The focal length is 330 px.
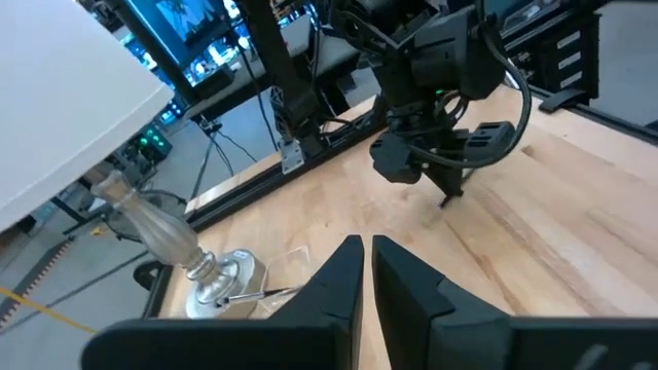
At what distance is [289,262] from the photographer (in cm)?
51.8

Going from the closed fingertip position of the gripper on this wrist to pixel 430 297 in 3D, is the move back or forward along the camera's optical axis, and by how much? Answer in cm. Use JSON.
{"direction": "back", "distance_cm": 4.5}

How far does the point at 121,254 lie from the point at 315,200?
3.362m

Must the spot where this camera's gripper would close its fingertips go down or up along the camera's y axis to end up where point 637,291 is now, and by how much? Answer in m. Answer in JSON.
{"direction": "down", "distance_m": 0.066}

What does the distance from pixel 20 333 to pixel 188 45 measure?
3.468 meters

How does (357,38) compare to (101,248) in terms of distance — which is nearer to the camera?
(357,38)

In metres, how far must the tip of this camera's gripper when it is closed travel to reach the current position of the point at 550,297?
0.282

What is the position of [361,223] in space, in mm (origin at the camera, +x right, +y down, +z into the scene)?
(45, 53, 504)

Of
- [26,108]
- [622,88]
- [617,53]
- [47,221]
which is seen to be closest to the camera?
[26,108]

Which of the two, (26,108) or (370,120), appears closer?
(26,108)

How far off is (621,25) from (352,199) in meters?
2.536

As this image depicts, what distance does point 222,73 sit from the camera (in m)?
1.070

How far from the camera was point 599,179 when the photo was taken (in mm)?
366

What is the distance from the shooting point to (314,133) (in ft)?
2.282

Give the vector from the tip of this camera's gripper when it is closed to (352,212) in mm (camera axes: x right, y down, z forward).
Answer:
(23, 19, 426)

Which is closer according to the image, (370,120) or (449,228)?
(449,228)

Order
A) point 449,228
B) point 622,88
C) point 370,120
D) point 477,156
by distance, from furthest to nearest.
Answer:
point 622,88 → point 370,120 → point 449,228 → point 477,156

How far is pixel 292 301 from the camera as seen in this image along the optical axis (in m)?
0.064

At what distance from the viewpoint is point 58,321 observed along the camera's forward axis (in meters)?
2.778

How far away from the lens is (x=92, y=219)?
4365 mm

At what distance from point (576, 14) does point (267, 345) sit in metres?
0.828

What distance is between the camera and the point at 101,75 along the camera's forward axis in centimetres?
30.1

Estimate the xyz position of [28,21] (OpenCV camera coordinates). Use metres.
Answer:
(-0.247, -0.136, 0.269)

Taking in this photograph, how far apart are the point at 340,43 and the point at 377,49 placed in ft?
2.848

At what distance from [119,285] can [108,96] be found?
3.053 meters

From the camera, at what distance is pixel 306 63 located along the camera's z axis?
100.1 centimetres

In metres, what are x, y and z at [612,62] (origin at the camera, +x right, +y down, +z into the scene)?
(1.559, -0.702, 1.831)
